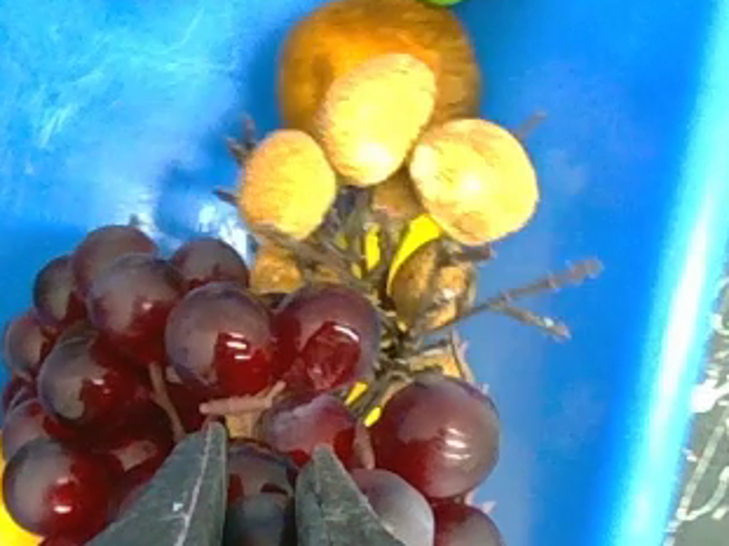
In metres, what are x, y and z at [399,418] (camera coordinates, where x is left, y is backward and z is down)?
(-0.005, -0.163, 0.023)

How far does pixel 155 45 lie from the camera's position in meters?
0.304

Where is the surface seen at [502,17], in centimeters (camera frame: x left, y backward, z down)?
(-3.9, -29.9, -7.3)

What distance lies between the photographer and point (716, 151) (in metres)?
0.220

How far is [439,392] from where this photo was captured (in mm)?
166

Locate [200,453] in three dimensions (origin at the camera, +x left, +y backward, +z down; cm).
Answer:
(2.2, -13.1, 2.4)

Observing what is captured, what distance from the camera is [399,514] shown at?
143 millimetres

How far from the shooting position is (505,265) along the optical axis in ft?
0.910

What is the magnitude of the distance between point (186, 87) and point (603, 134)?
0.127 meters

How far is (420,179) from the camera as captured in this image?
0.810 ft

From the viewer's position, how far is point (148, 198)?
30.5 centimetres

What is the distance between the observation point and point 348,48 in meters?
0.277

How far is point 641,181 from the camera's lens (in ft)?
0.762

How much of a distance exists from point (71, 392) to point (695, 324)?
0.131 meters

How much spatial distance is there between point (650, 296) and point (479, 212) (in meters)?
0.044
